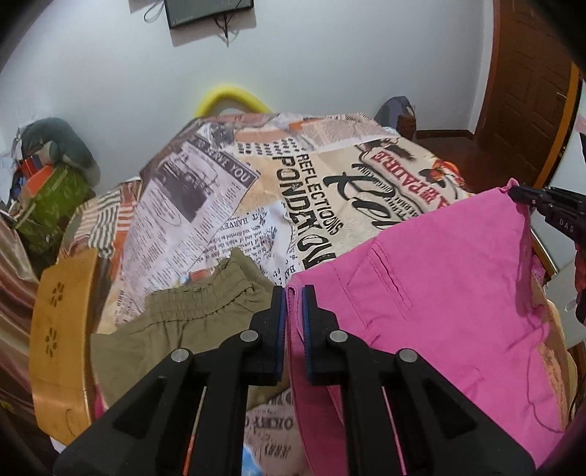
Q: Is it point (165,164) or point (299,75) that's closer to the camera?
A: point (165,164)
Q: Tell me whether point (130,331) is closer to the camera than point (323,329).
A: No.
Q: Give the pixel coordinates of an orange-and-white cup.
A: No orange-and-white cup in this image.
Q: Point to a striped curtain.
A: Not in view.
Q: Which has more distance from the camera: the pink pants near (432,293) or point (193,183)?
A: point (193,183)
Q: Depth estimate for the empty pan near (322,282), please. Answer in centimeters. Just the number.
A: Not visible.
